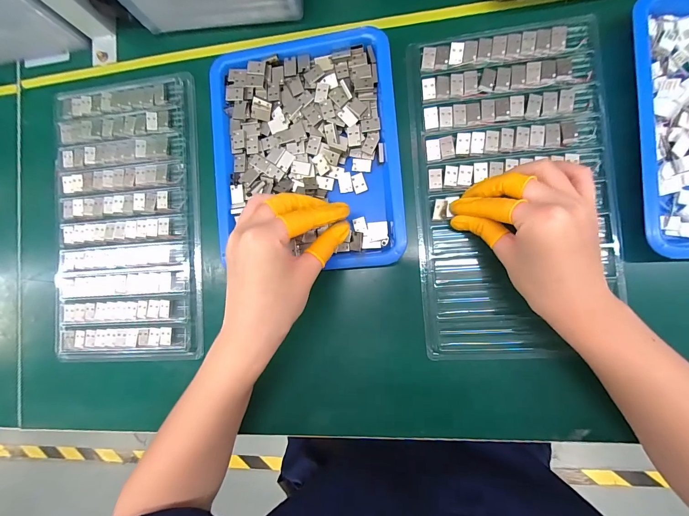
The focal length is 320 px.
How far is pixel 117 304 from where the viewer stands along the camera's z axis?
34.1cm

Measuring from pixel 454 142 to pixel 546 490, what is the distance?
12.54 inches

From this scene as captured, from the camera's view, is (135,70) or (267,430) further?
(135,70)

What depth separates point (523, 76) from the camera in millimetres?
288

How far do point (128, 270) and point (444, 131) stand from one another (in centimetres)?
34.6

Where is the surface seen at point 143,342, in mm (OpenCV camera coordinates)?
(-207, 87, 333)

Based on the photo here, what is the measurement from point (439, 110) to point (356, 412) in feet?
0.959

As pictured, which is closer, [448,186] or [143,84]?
[448,186]

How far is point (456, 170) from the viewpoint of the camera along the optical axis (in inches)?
11.55

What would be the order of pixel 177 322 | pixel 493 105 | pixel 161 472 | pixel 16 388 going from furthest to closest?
pixel 16 388 → pixel 177 322 → pixel 493 105 → pixel 161 472

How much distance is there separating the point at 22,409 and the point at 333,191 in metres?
0.429

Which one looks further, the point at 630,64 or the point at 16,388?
the point at 16,388

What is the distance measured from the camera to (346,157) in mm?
309

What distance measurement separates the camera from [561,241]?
212mm

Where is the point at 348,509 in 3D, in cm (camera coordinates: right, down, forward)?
(0.3, 19.3, 24.8)

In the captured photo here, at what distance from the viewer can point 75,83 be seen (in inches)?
14.22

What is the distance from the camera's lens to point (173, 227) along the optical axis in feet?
1.104

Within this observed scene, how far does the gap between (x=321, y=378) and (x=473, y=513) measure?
159 mm

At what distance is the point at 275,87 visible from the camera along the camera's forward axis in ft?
1.009

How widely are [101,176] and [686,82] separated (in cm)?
55.2

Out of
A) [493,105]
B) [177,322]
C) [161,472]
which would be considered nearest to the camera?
[161,472]

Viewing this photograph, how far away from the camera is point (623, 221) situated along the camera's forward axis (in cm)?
26.9

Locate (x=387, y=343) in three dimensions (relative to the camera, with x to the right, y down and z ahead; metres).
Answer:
(0.043, 0.087, 0.326)
